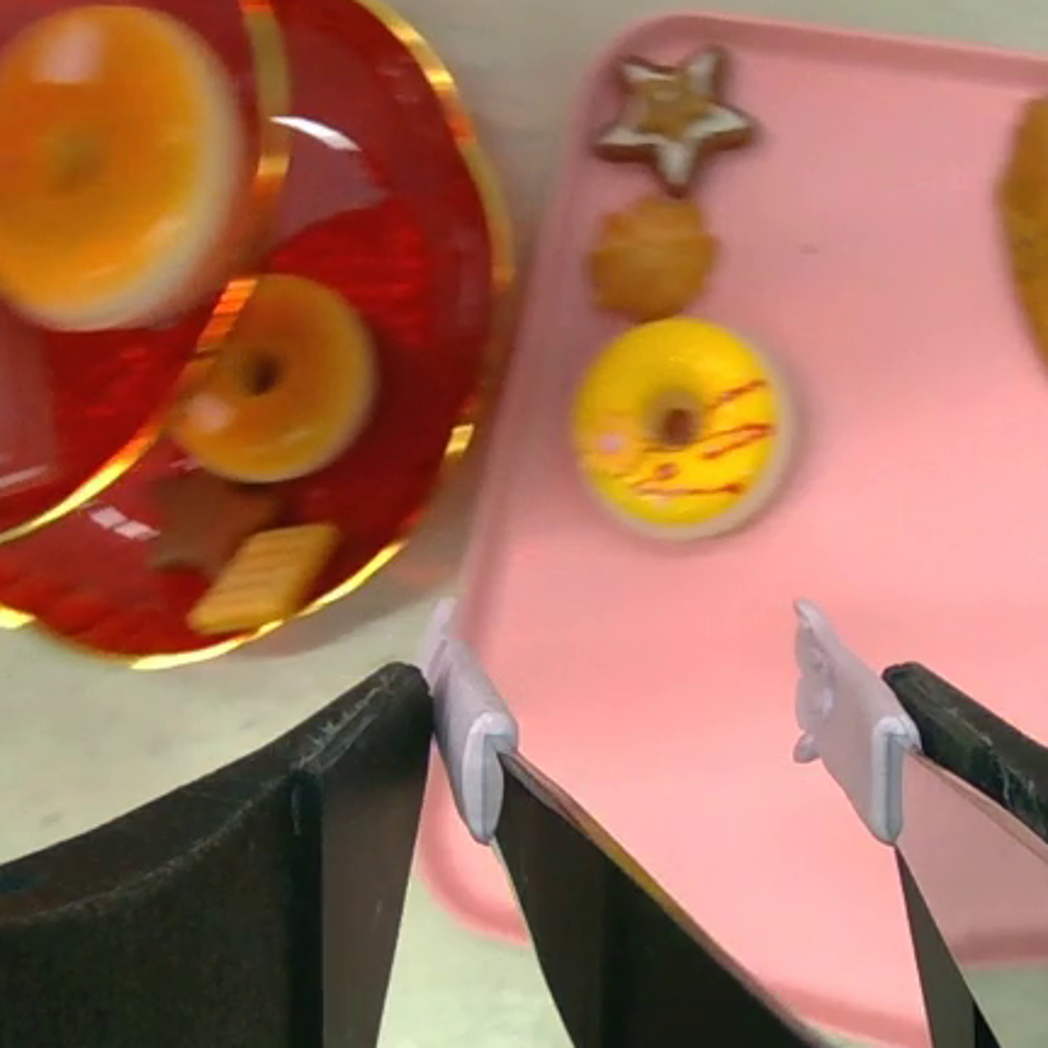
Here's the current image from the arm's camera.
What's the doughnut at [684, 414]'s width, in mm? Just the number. 66
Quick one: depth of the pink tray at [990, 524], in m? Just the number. 0.327
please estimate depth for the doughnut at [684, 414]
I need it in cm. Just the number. 32.1
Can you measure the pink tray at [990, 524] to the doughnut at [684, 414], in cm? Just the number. 10.1
